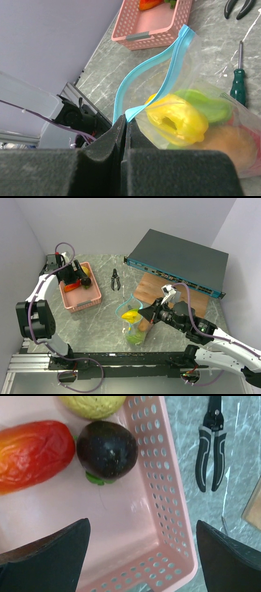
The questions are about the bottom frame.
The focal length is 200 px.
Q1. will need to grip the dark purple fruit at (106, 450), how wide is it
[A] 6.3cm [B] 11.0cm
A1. A

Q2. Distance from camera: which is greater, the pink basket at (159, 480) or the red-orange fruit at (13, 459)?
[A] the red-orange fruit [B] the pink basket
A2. B

